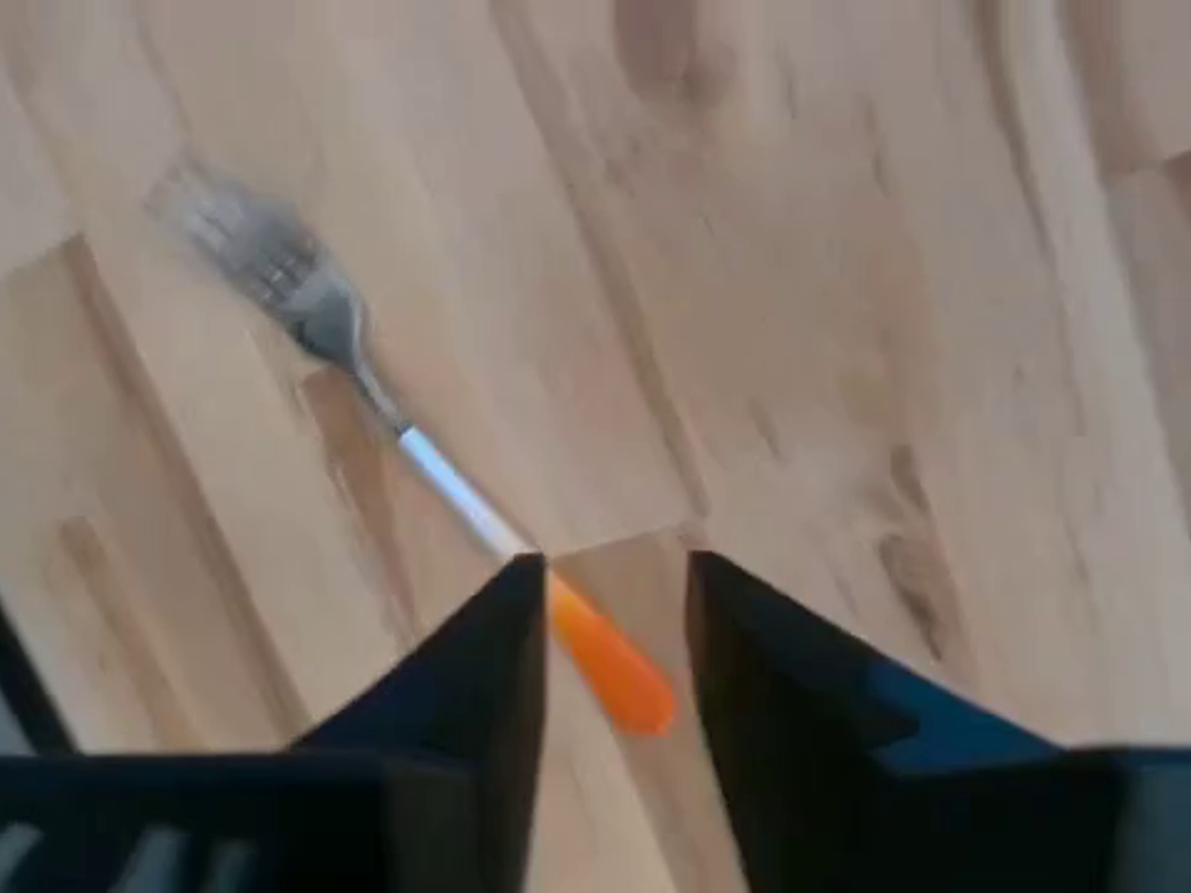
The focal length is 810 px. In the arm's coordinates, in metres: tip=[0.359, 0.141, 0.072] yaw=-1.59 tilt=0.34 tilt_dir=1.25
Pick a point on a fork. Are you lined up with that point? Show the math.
Fork: at (316, 313)
Where the gripper would land: (714, 435)
Error right in the picture ≈ -0.103 m
Error up in the picture ≈ 0.027 m
Picture right, in the arm's axes = (cos(yaw), sin(yaw)) = (cos(-1.59), sin(-1.59)) = (-0.019, -1.000)
Picture up, in the arm's axes = (-sin(yaw), cos(yaw)) = (1.000, -0.019)
Move = error right · picture right + error up · picture up = -0.103 · (-0.019, -1.000) + 0.027 · (1.000, -0.019) = (0.029, 0.102) m
Target = tip + move = (0.359, 0.141) + (0.029, 0.102) = (0.388, 0.243) m
Length of the move = √(0.029² + 0.102²) = 0.106 m
Lined up (within 0.02 m)? 0.106 ≥ 0.02, so no
